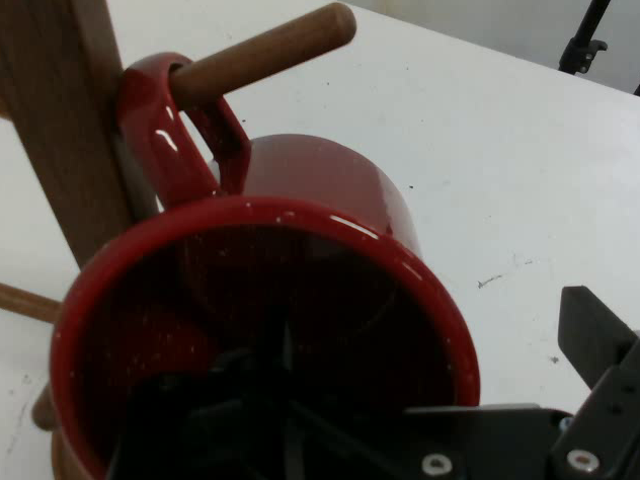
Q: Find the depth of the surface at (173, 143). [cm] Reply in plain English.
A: From the lens, the surface at (173, 143) is about 14.5 cm away.
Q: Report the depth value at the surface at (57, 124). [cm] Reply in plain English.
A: The range from the camera to the surface at (57, 124) is 14.9 cm.
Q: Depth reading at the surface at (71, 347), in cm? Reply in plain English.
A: The estimated depth of the surface at (71, 347) from the camera is 14.0 cm.
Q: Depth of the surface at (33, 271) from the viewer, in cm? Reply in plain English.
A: The surface at (33, 271) sits 42.7 cm from the camera.
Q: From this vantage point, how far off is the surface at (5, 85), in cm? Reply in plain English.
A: The camera is separated from the surface at (5, 85) by 14.0 cm.
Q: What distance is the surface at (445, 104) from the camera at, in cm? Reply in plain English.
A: The surface at (445, 104) sits 55.6 cm from the camera.
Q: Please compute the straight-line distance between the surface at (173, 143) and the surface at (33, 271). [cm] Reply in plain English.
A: The actual distance between the surface at (173, 143) and the surface at (33, 271) is close to 32.9 cm.
